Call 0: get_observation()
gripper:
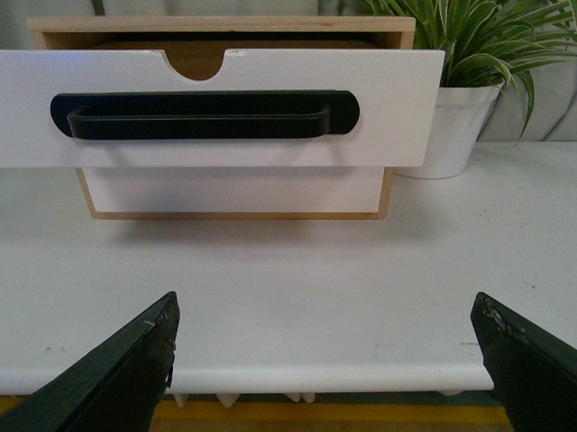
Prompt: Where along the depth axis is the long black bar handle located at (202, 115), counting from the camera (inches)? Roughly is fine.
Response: 9

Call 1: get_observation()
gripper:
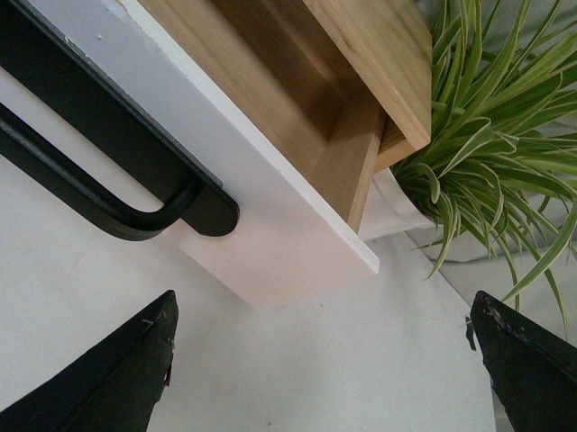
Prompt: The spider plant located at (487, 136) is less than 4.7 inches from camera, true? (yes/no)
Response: no

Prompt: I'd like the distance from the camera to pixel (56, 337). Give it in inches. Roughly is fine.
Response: 9

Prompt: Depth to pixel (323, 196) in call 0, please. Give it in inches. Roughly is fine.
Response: 17

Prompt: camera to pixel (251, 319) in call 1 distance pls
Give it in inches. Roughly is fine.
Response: 14

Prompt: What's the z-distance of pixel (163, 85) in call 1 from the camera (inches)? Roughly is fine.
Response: 5

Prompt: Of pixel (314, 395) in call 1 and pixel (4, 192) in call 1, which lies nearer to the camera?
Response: pixel (4, 192) in call 1

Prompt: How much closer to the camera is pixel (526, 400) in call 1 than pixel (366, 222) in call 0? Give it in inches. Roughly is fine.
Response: 14

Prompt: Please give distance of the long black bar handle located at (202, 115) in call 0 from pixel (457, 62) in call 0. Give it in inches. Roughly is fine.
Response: 15

